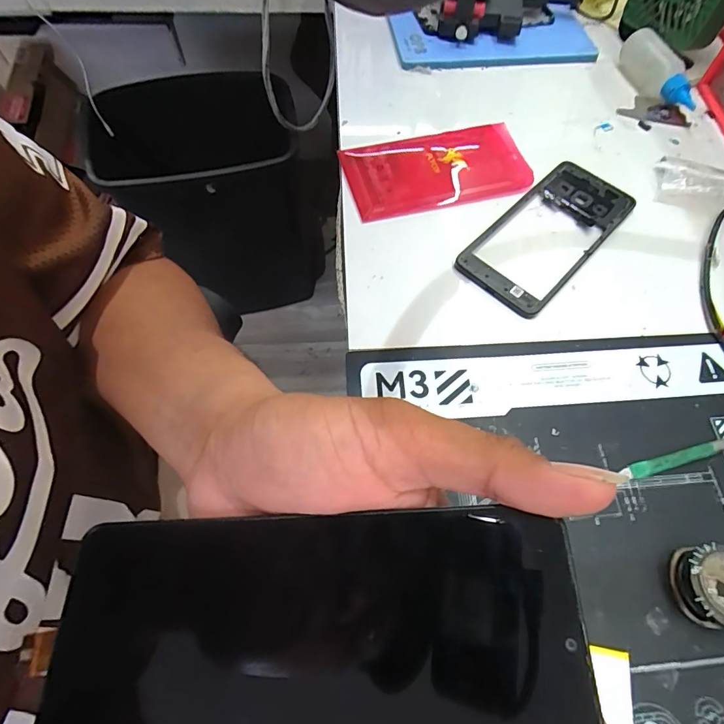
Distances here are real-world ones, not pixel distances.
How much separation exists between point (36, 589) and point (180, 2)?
78.4cm

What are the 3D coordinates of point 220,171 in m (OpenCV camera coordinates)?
(-0.246, -0.337, 0.773)

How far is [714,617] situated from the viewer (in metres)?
0.200

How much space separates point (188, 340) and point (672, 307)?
341mm

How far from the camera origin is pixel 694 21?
0.420 metres

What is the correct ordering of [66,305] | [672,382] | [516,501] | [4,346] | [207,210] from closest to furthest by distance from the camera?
[516,501], [4,346], [66,305], [672,382], [207,210]

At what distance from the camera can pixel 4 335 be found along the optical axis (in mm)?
219

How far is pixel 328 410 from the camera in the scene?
0.136 metres

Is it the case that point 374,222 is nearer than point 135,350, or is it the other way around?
point 135,350

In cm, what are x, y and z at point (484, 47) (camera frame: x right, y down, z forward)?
(13.2, -33.4, 44.7)

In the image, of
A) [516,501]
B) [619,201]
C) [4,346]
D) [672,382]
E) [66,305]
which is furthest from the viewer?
[619,201]

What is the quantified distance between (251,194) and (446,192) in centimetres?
57.8

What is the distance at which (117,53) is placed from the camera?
1061mm

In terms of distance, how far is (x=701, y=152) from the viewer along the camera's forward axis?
401mm

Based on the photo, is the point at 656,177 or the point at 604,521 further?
the point at 656,177

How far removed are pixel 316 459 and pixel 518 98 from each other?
22.78 inches

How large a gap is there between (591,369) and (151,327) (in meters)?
0.282

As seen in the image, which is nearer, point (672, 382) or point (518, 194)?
point (672, 382)

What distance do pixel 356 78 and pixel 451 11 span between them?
2.529ft

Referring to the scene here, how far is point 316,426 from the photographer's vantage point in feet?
0.435

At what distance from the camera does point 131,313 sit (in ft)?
0.852

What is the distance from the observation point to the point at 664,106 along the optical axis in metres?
0.420

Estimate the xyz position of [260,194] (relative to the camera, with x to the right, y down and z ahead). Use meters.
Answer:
(-0.191, -0.322, 0.833)
